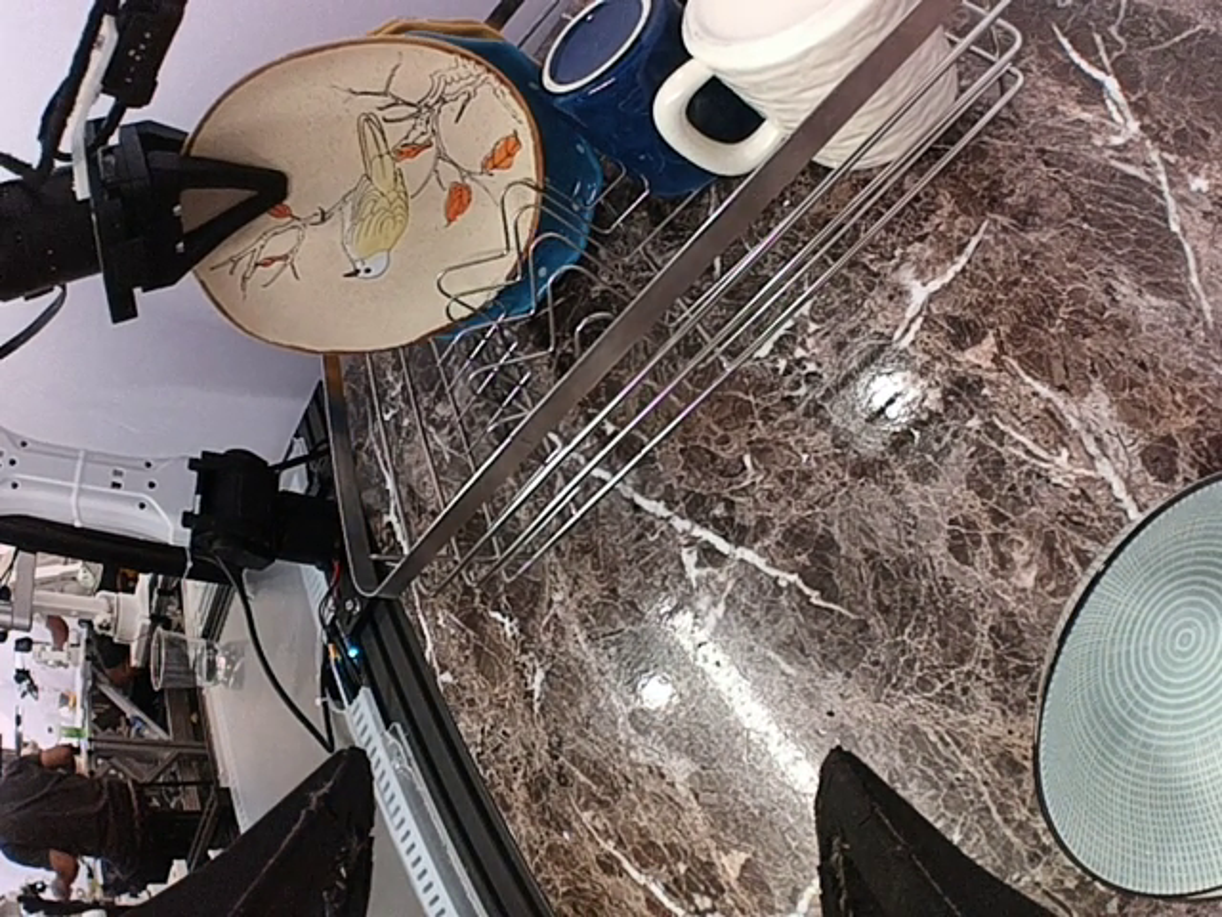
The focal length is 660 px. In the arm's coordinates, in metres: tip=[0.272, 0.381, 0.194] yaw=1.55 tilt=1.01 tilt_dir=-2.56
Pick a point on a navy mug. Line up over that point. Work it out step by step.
Navy mug: pixel (621, 48)
Going straight down, the gripper lands at: (912, 702)
Gap right in the image ≈ -0.041 m
Gap up in the image ≈ 0.274 m
Image right, in the arm's axes = (cos(yaw), sin(yaw)) = (cos(1.55), sin(1.55)) = (0.021, 1.000)
Image up, in the arm's axes = (-sin(yaw), cos(yaw)) = (-1.000, 0.021)
Move = gap right * image right + gap up * image up = -0.041 * (0.021, 1.000) + 0.274 * (-1.000, 0.021) = (-0.275, -0.035) m
New position = tip + move = (0.272, 0.381) + (-0.275, -0.035) = (-0.003, 0.346) m
Length of the move = sqrt((-0.275)^2 + (-0.035)^2) = 0.277 m
Already lined up (within 0.02 m)? 0.277 >= 0.02, so no
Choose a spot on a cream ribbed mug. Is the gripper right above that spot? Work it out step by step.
Cream ribbed mug: pixel (783, 52)
Going straight down, the gripper lands at: (912, 702)
Gap right in the image ≈ 0.029 m, ignoring height (the point only appears left of the landing spot because of the viewpoint)
Gap up in the image ≈ 0.215 m
Image right, in the arm's axes = (cos(yaw), sin(yaw)) = (cos(1.55), sin(1.55)) = (0.021, 1.000)
Image up, in the arm's axes = (-sin(yaw), cos(yaw)) = (-1.000, 0.021)
Move = gap right * image right + gap up * image up = 0.029 * (0.021, 1.000) + 0.215 * (-1.000, 0.021) = (-0.214, 0.034) m
New position = tip + move = (0.272, 0.381) + (-0.214, 0.034) = (0.058, 0.415) m
Length of the move = sqrt((-0.214)^2 + 0.034^2) = 0.217 m
Lined up (within 0.02 m)? 0.217 >= 0.02, so no
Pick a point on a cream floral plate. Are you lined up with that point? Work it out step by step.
Cream floral plate: pixel (405, 142)
Going straight down, the gripper lands at: (912, 702)
Gap right in the image ≈ -0.159 m
Gap up in the image ≈ 0.273 m
Image right, in the arm's axes = (cos(yaw), sin(yaw)) = (cos(1.55), sin(1.55)) = (0.021, 1.000)
Image up, in the arm's axes = (-sin(yaw), cos(yaw)) = (-1.000, 0.021)
Move = gap right * image right + gap up * image up = -0.159 * (0.021, 1.000) + 0.273 * (-1.000, 0.021) = (-0.276, -0.153) m
New position = tip + move = (0.272, 0.381) + (-0.276, -0.153) = (-0.004, 0.228) m
Length of the move = sqrt((-0.276)^2 + (-0.153)^2) = 0.316 m
Lined up (within 0.02 m)? 0.316 >= 0.02, so no
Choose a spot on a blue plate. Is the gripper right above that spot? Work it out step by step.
Blue plate: pixel (569, 161)
Going straight down, the gripper lands at: (912, 702)
Gap right in the image ≈ -0.116 m
Gap up in the image ≈ 0.280 m
Image right, in the arm's axes = (cos(yaw), sin(yaw)) = (cos(1.55), sin(1.55)) = (0.021, 1.000)
Image up, in the arm's axes = (-sin(yaw), cos(yaw)) = (-1.000, 0.021)
Move = gap right * image right + gap up * image up = -0.116 * (0.021, 1.000) + 0.280 * (-1.000, 0.021) = (-0.282, -0.110) m
New position = tip + move = (0.272, 0.381) + (-0.282, -0.110) = (-0.010, 0.271) m
Length of the move = sqrt((-0.282)^2 + (-0.110)^2) = 0.303 m
Lined up (within 0.02 m)? 0.303 >= 0.02, so no
